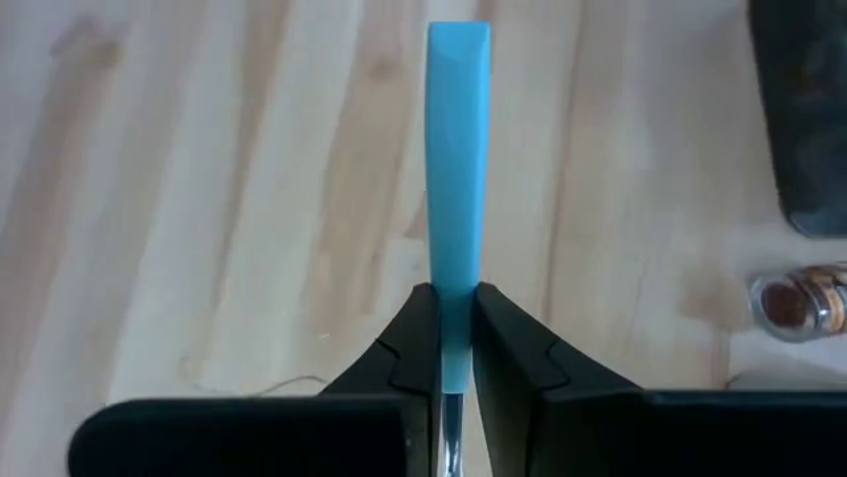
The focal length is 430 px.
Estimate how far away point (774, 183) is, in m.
0.281
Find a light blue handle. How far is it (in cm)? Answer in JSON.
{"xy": [459, 40], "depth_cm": 9.6}
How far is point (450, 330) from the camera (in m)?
0.105
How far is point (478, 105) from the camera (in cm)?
9.9
